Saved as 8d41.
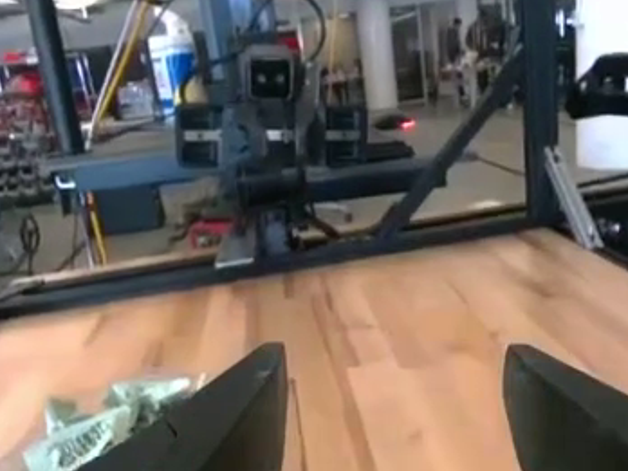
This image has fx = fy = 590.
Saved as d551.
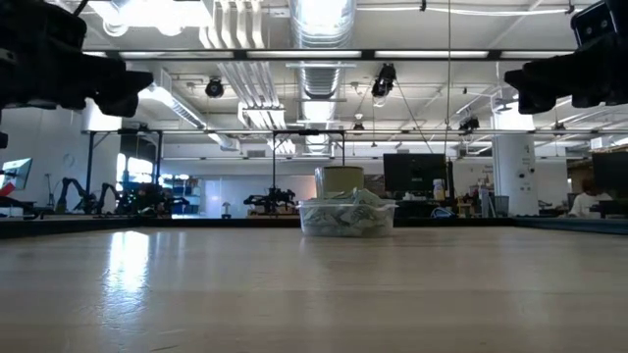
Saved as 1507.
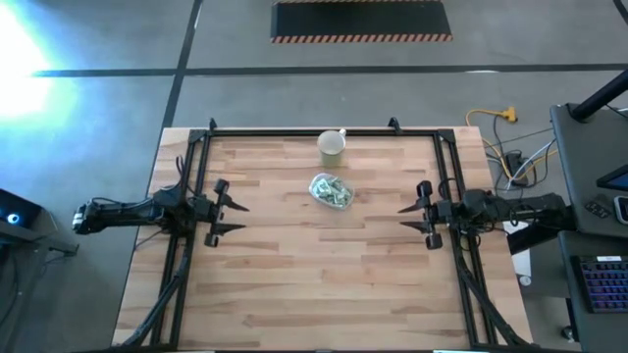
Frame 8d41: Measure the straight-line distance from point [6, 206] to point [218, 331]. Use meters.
about 3.295 m
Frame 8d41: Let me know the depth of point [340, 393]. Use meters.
about 0.362 m
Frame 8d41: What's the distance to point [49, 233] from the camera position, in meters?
about 3.257 m
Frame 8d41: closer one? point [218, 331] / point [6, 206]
point [218, 331]
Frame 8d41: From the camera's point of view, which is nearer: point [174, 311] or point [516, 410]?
point [516, 410]
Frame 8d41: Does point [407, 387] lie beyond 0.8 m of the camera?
no
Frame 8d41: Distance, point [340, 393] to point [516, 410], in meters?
about 0.277 m
